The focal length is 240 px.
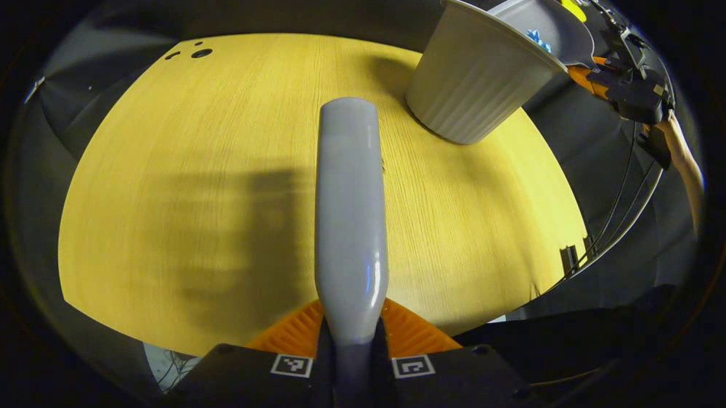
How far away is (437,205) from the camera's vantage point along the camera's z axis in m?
0.287

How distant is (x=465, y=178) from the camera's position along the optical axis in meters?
0.322

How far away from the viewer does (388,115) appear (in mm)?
337

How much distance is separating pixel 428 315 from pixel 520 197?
0.932 feet

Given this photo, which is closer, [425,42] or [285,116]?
[285,116]

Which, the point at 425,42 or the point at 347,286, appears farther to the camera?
the point at 425,42

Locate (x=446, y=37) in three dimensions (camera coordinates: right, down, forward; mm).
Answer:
(109, -236, 207)

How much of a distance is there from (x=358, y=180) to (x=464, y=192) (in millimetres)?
249

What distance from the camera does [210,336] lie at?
0.153 m

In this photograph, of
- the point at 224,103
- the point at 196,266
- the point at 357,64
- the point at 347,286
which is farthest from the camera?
the point at 357,64

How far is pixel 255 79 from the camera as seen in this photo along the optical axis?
0.299 m

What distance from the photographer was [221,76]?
288 millimetres

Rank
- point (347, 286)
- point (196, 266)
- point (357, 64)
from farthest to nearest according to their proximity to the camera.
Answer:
point (357, 64)
point (196, 266)
point (347, 286)

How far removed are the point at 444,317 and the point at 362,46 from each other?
617 mm

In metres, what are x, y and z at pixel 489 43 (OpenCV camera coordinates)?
(0.145, -0.200, 0.169)

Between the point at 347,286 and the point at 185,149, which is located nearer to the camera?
the point at 347,286

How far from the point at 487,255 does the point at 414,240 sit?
0.381 feet

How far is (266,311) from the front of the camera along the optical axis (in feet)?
0.601

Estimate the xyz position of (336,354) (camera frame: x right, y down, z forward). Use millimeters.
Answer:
(-12, 82, 89)

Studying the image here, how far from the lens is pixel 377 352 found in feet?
0.267

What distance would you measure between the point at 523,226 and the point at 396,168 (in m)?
0.244

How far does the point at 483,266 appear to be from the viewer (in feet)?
0.876

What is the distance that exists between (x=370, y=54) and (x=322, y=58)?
12.3 cm
